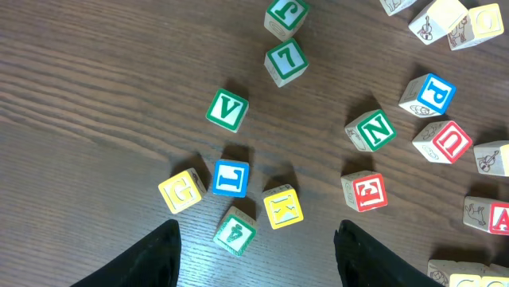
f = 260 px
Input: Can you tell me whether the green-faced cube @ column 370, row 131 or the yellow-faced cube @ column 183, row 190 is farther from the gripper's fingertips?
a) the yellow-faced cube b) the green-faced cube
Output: b
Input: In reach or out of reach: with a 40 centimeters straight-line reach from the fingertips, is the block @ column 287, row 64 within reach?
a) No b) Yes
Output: b
